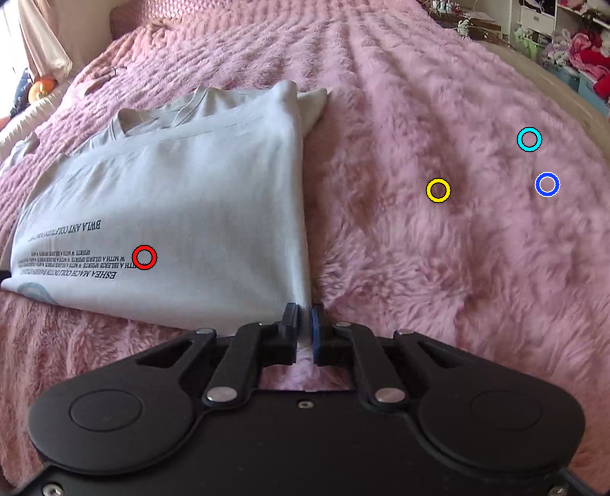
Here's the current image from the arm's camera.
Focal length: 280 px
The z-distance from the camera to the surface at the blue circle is 14.6 centimetres.
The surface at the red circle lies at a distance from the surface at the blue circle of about 28.9 centimetres.
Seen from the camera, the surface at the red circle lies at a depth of 17.0 centimetres.
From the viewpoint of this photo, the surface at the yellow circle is 16.5 centimetres away.
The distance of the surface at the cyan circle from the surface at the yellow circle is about 12.5 centimetres.
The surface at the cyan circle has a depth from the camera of 17.8 centimetres.
